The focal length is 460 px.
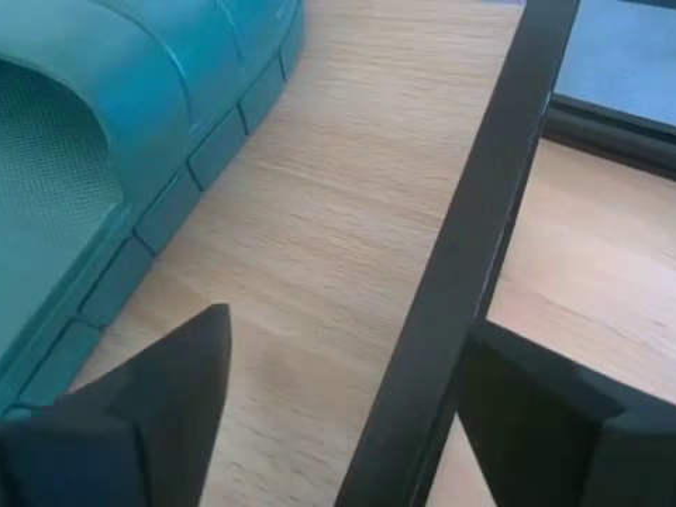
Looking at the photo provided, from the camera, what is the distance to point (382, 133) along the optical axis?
0.140 meters

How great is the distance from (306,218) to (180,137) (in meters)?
0.041

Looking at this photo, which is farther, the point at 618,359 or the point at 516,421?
the point at 618,359

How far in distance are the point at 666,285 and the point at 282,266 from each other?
23.2cm

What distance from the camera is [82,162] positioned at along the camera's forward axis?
118 millimetres

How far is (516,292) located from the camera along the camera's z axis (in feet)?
0.881

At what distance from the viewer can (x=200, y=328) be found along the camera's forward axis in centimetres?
8.7

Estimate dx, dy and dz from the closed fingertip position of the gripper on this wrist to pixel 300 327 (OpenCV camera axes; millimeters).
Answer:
(-11, 1, 9)

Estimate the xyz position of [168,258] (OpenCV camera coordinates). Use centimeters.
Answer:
(-5.1, 0.1, 13.4)

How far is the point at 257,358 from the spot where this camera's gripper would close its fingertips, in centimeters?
2.5

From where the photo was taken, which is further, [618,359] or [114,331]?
[618,359]

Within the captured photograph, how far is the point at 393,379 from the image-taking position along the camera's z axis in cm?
7.8

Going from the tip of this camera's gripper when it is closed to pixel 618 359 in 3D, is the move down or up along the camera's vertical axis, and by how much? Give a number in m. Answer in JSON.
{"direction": "down", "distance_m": 0.035}

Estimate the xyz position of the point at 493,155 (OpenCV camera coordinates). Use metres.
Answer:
(0.031, -0.020, 0.095)

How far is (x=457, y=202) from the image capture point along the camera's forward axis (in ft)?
0.301

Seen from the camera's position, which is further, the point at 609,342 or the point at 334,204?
the point at 609,342

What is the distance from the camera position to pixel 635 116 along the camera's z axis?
12.07 inches

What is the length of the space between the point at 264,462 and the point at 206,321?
0.128 feet

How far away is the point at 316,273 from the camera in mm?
124

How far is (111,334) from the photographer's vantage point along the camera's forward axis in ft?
0.413

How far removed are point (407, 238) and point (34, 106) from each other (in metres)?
0.119

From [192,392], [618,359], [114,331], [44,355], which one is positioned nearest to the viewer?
[192,392]

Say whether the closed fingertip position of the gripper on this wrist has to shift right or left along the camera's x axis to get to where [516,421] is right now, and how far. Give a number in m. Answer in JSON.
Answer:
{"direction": "right", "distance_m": 0.028}

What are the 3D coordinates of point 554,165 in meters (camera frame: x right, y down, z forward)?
(0.139, -0.057, 0.308)

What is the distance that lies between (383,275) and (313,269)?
0.062 ft

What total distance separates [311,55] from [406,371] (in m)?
0.123

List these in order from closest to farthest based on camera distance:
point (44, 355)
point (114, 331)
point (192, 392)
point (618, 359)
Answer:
point (192, 392) → point (44, 355) → point (114, 331) → point (618, 359)
